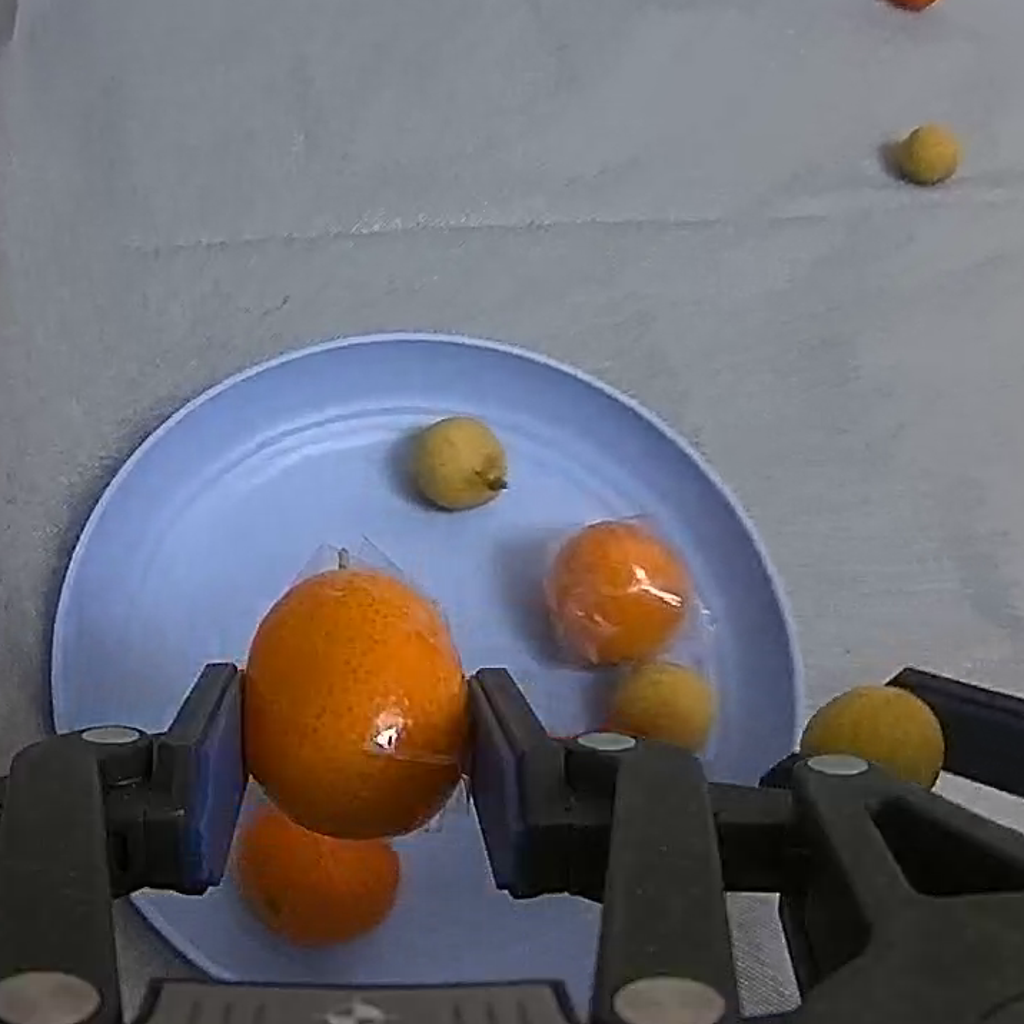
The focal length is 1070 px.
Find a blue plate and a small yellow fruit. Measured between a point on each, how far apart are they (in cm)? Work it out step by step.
Blue plate: at (278, 468), depth ≈ 30.6 cm
Small yellow fruit: at (461, 462), depth ≈ 30.0 cm
Difference across the image ≈ 5.2 cm
Depth difference = 30.6 - 30.0 = 0.6 cm
Total distance = √(difference across the image² + depth difference²) = √(5.2² + 0.6²) = 5.2 cm
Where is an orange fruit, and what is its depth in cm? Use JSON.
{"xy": [349, 681], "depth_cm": 13.5}
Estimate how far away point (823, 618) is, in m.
0.312
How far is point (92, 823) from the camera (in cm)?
8.5
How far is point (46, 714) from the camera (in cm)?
24.9
